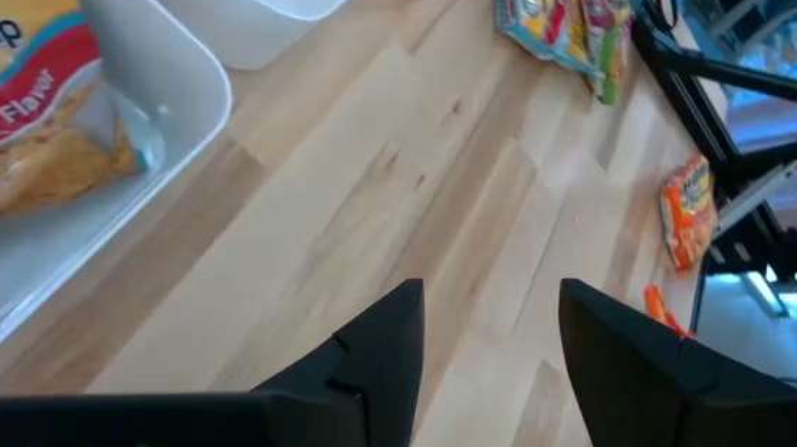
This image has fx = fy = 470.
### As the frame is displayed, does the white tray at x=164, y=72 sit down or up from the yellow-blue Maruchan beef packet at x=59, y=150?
Up

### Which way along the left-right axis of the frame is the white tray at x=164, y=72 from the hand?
Left

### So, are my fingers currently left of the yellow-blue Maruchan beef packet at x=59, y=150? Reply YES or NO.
NO

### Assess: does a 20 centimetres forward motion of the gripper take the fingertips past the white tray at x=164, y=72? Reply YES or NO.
YES

